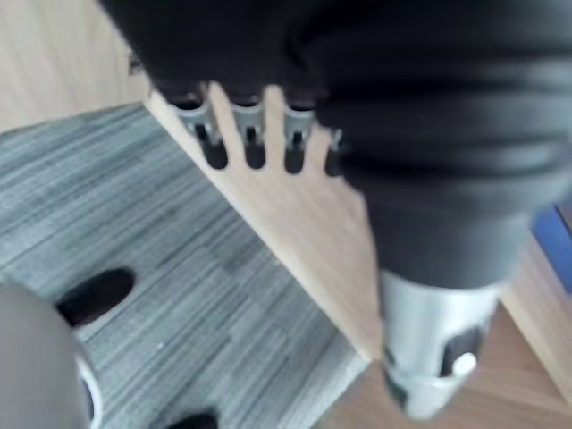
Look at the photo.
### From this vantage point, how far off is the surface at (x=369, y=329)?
72.7cm

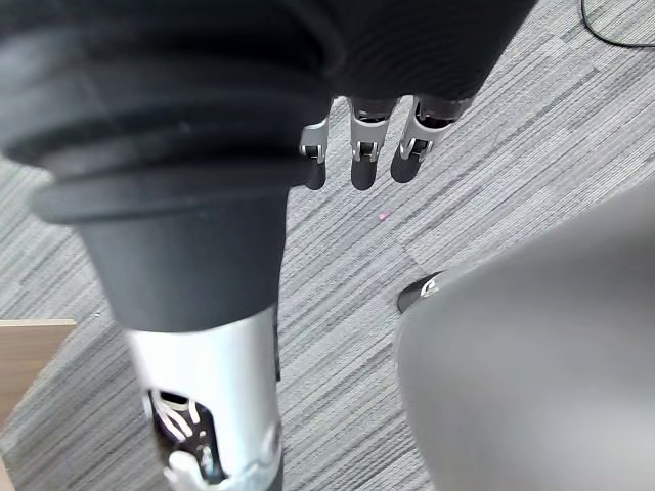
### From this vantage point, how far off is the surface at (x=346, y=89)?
6.1cm

